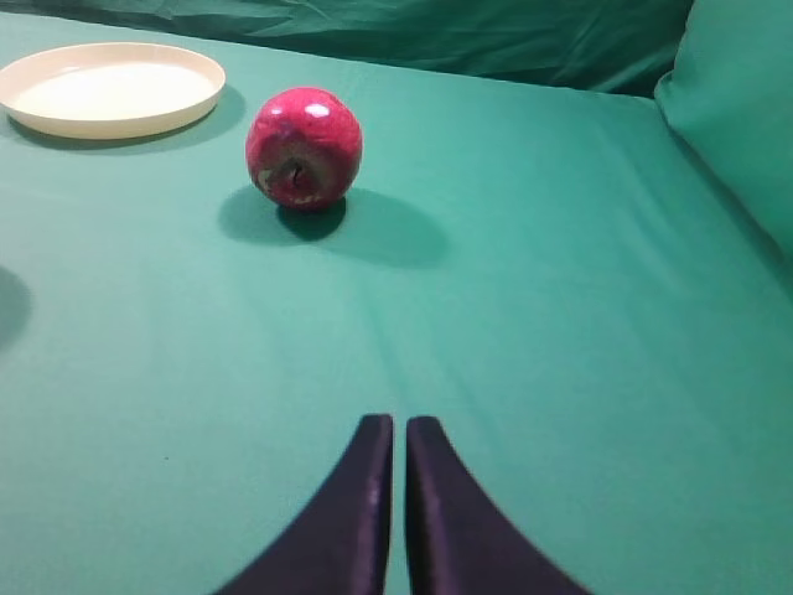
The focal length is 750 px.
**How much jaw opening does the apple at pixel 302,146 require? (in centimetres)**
7.0 centimetres

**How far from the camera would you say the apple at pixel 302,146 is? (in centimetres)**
43.9 centimetres

